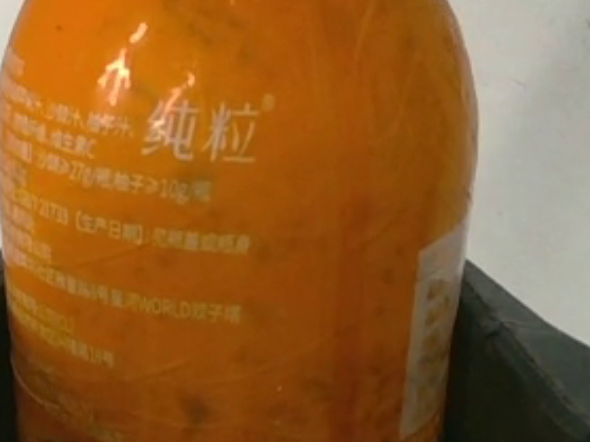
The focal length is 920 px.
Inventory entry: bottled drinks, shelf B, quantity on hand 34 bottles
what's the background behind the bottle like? It's a plain, pale whitish-grey surface.
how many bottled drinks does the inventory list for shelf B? 34 bottles
Where along the depth axis is the orange juice bottle at (231, 212), counting from the camera? (in centimetres) No need to be exact. Return JSON. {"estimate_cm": 9}
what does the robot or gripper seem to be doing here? Probably grasping or approaching a bottle
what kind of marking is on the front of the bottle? Printed light-coloured text, mostly Chinese characters
So how far away from us is the point at (111, 301) in this picture? (in centimetres) No need to be exact. Return JSON. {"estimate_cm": 10}
Which is farther from the spot the photo was taken from, the point at (508, 210) or the point at (237, 119)? Return JSON. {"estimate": "point at (508, 210)"}
